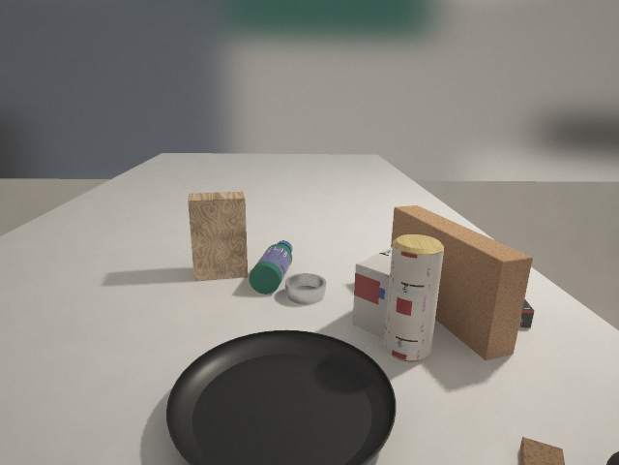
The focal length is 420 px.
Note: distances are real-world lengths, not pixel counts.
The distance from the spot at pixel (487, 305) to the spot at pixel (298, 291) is 242 millimetres.
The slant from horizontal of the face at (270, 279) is 90 degrees.
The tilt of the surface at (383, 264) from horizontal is 0 degrees.
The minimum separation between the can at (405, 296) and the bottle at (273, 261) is 177 millimetres.
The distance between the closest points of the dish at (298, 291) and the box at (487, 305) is 111 millimetres.
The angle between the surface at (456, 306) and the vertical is 0 degrees.
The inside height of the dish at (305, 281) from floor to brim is 18 millimetres.
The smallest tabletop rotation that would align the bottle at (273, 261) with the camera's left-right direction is 80 degrees.
